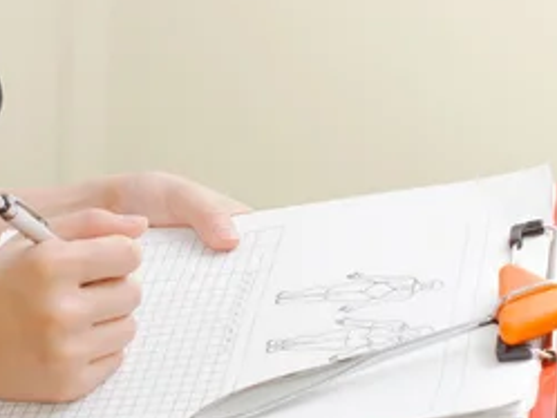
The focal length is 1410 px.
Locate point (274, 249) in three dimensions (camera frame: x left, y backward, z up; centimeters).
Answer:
(0, -85, -2)

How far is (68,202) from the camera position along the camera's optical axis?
930mm

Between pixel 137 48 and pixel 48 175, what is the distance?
387 mm

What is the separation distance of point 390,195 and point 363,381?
0.79 ft

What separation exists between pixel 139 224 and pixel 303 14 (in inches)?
96.8

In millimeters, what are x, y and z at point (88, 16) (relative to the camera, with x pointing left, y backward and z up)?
(452, -3350, 458)

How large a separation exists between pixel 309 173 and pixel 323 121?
4.8 inches

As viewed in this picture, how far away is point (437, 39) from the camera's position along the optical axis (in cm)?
297

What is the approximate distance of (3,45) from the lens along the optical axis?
317 centimetres

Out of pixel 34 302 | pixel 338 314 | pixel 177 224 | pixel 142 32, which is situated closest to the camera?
pixel 34 302

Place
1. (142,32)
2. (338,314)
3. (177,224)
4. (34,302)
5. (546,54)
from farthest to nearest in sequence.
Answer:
(142,32) → (546,54) → (177,224) → (338,314) → (34,302)

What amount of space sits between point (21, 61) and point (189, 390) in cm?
261

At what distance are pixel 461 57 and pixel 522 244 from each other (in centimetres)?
218

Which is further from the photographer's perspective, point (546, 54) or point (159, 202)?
point (546, 54)

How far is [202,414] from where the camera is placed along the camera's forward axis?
0.65 metres

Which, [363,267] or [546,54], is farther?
[546,54]

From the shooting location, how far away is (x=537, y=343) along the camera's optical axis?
681mm

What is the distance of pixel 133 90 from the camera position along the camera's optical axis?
342 cm

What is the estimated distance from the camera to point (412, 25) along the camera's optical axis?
300 cm

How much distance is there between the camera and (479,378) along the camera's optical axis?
0.65 m

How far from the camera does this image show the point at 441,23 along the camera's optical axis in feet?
9.73

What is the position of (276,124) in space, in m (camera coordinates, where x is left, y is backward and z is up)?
(0.01, -3.22, 0.19)

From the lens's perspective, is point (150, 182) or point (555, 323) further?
point (150, 182)
